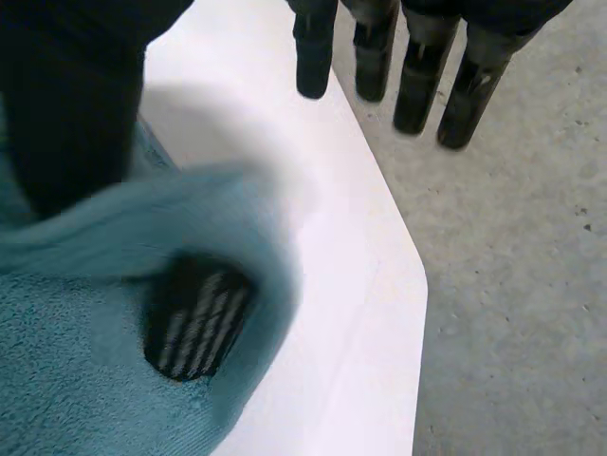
Find the distance between the surface at (x=481, y=254) and the camera. A rough figure will do. Answer in a sentence.
The surface at (x=481, y=254) sits about 21 in away.
camera to the surface at (x=349, y=110) distance pls
A rough figure will do. Tell me briefly.
Approximately 20 in.
Estimate the camera's range to the surface at (x=516, y=225). A rough figure will do. Tell me briefly.
Around 19 in.
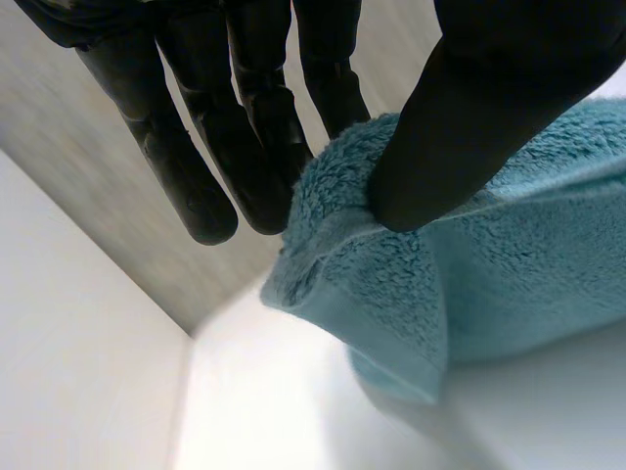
Find the distance between the surface at (x=87, y=346) and the camera. A rough figure will do. Answer in a sentence.
The surface at (x=87, y=346) sits about 19 in away.
camera to the surface at (x=201, y=312) distance pls
A rough figure will do. Tell me briefly.
Approximately 30 in.
Estimate the camera's range to the surface at (x=396, y=87). A rough figure will do. Tell me briefly.
Around 28 in.
